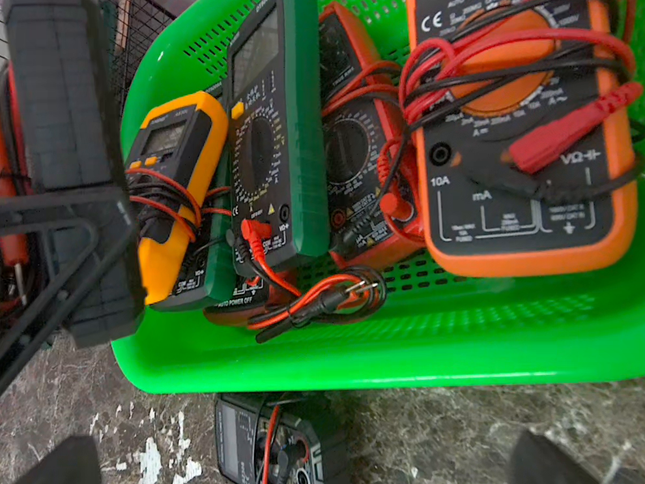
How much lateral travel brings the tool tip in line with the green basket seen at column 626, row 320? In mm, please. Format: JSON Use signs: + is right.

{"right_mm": 105}

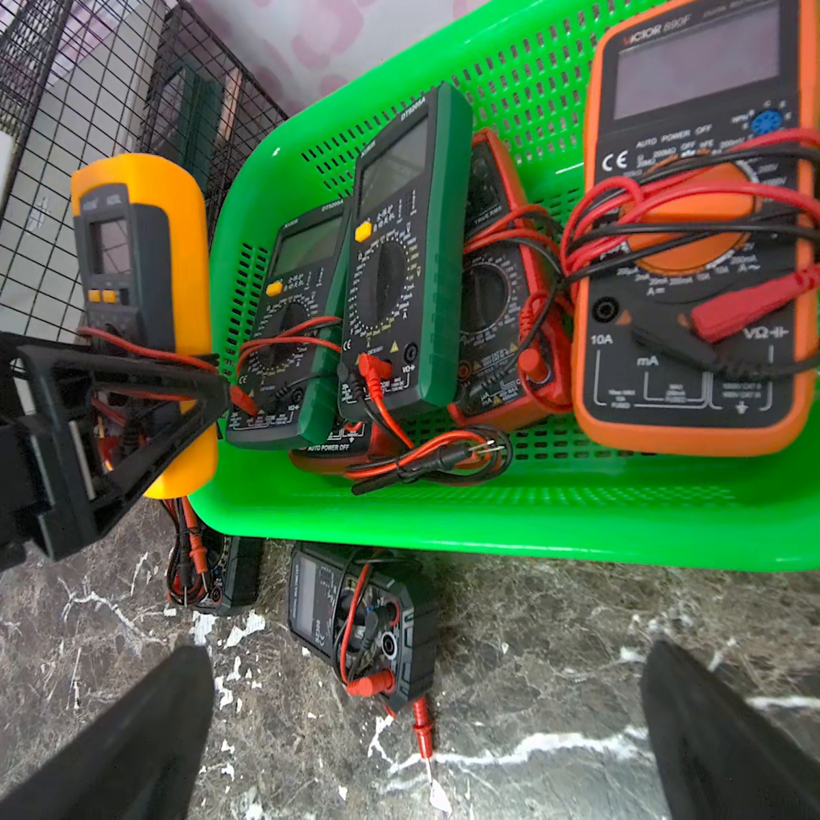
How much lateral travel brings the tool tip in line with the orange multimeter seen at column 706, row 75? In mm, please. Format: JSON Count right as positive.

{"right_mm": 107}

